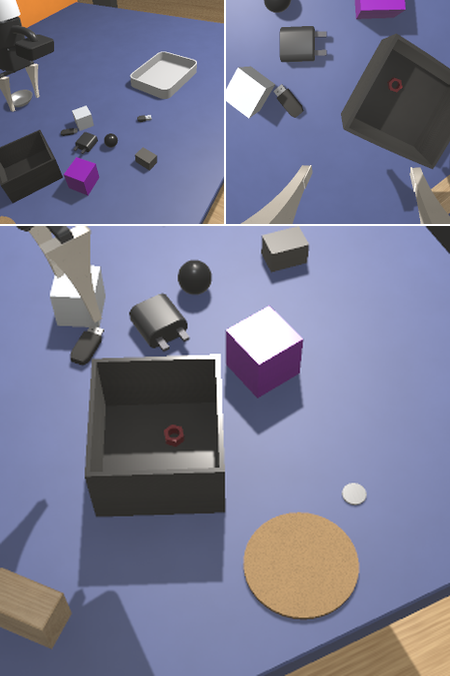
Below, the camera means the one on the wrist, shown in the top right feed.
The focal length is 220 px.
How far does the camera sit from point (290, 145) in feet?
0.943

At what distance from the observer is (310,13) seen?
249 millimetres

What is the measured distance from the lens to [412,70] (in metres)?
0.265

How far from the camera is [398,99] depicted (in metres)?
0.274

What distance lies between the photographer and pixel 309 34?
0.763 ft

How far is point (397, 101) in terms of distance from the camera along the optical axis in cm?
27.4

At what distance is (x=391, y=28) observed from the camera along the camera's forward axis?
0.837 feet

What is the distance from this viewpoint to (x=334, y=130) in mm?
284

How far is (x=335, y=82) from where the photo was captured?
0.885 ft
